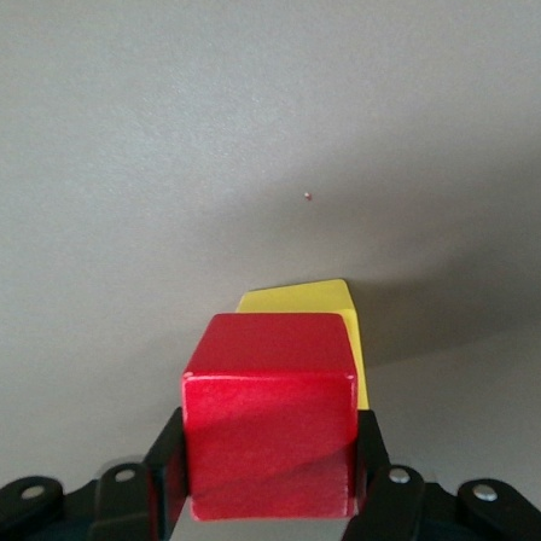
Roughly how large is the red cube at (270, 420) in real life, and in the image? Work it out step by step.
True size ≈ 6.7 cm
Edges: (267, 312), (273, 518)
Apparent size = √((273 − 267)² + (518 − 312)²) = 206 px
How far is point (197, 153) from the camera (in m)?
0.214
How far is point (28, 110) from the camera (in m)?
0.209
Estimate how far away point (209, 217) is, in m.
0.220
